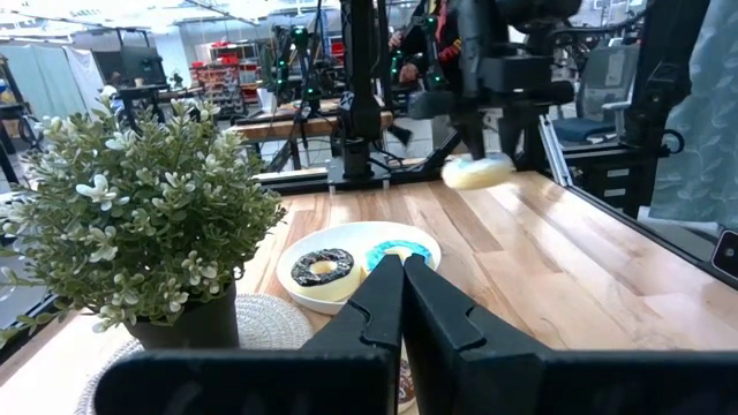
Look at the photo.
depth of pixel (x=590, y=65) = 129.1 inches.
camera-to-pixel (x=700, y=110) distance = 79.1 inches.
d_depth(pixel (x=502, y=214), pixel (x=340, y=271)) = 7.1 inches.
